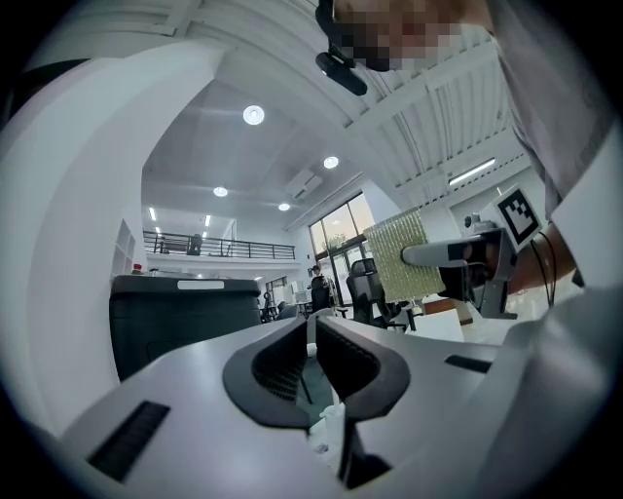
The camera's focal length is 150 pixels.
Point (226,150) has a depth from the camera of 3.25 metres.
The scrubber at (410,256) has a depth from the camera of 0.17 metres.
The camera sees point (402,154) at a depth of 1.91 metres.
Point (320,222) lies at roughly 6.81 metres from the camera.
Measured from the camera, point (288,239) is 7.13 metres away.
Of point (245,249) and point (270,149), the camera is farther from point (245,249).
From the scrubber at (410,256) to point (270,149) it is 4.62 metres.
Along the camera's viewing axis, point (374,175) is 2.03 metres out.
